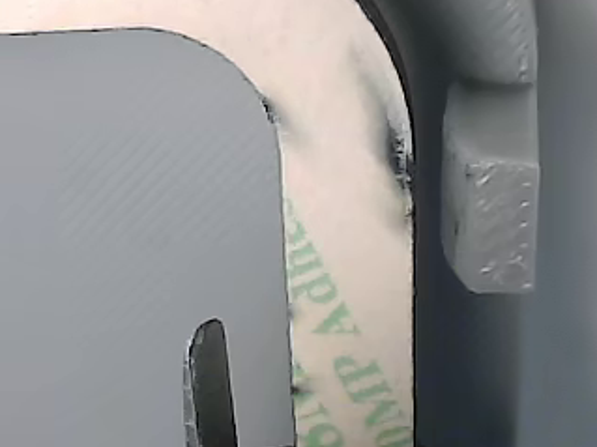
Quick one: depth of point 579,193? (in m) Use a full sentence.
The camera sees point 579,193 at a depth of 0.187 m.
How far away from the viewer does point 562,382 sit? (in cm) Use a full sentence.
Measured from the camera, point 562,382 is 20.1 cm away.
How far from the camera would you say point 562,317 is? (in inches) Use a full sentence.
Measured from the camera, point 562,317 is 7.7 in away.
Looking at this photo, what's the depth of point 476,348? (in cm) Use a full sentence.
Point 476,348 sits 13.8 cm from the camera.
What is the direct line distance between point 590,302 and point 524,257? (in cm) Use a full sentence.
Taking depth into account, point 590,302 and point 524,257 are 8.7 cm apart.
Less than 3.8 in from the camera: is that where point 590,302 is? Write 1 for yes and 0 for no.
0
